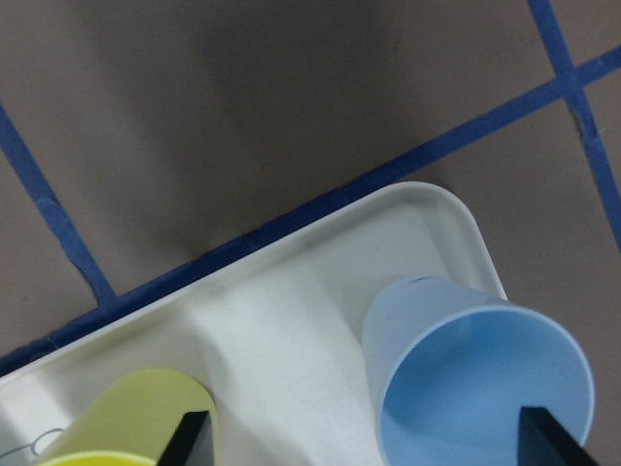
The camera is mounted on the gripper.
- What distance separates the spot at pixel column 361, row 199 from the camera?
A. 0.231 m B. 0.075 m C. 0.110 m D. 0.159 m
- A
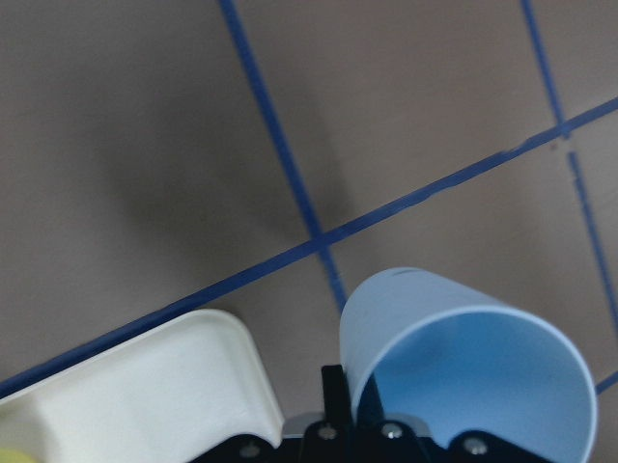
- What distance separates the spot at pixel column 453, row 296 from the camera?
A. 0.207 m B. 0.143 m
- B
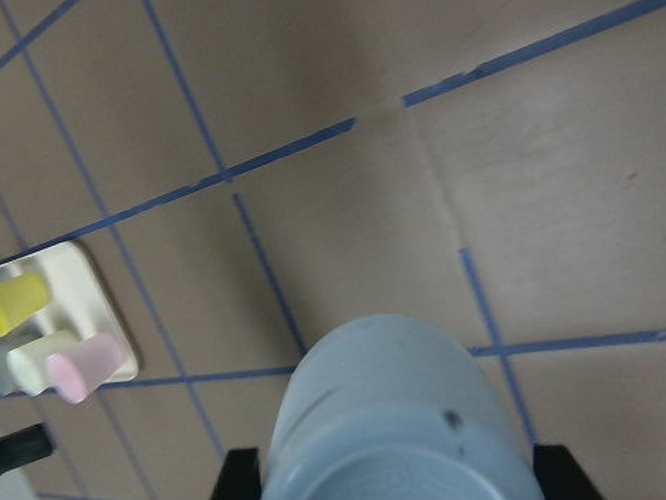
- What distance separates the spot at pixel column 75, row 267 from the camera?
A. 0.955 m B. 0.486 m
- A
